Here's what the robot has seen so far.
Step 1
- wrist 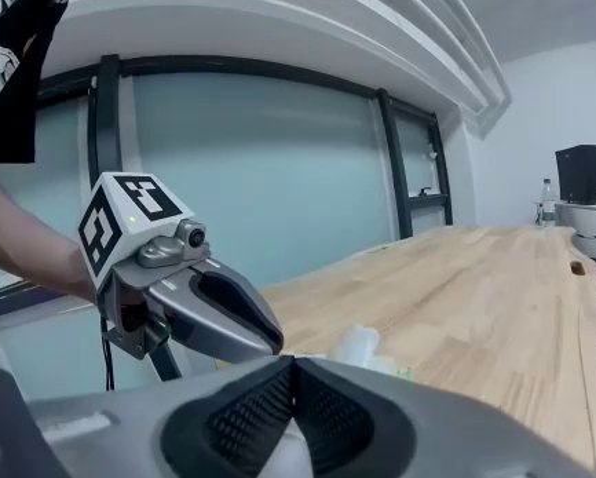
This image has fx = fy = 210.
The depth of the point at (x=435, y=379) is eighteen centimetres.
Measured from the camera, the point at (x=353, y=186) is one hundred thirty-six centimetres away.
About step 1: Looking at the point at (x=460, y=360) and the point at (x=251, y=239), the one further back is the point at (x=251, y=239).
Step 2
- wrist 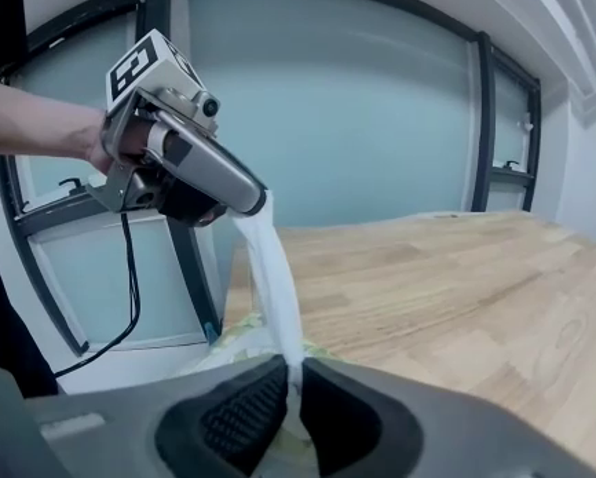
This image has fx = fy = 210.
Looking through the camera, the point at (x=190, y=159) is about thirteen centimetres away.
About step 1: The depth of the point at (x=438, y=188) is two hundred three centimetres.
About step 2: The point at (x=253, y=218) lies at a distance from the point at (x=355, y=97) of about ninety-eight centimetres.
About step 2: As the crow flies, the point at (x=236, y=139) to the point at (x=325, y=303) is seventy-eight centimetres.
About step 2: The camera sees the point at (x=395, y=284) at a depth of thirty centimetres.
